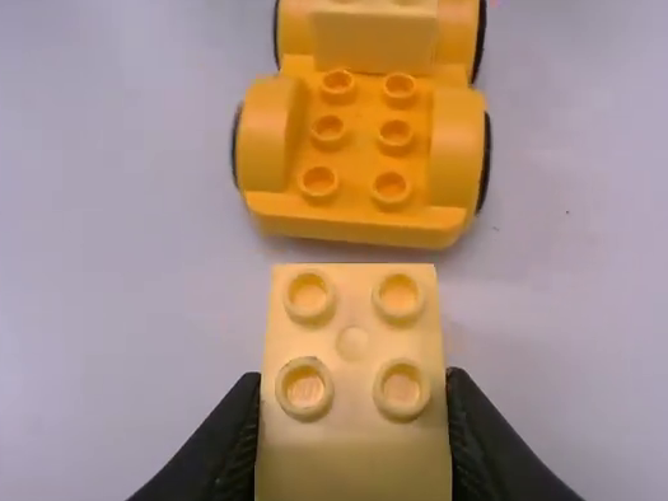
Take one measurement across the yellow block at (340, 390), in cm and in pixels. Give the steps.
Physical size ~ 3.2 cm
Opposite edges: (261, 390), (444, 390)
Size in the image = 444 - 261 = 183 px
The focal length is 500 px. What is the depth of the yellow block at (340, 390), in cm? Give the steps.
Depth = focal length * physical size / size in the image = 500 * 3.2 / 183 = 8.7 cm
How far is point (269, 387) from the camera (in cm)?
8.7
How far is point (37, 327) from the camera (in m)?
0.12
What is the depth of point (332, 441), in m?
0.08
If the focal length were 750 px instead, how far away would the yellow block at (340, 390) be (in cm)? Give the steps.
Depth = focal length * physical size / size in the image = 750 * 3.2 / 183 = 13.1 cm
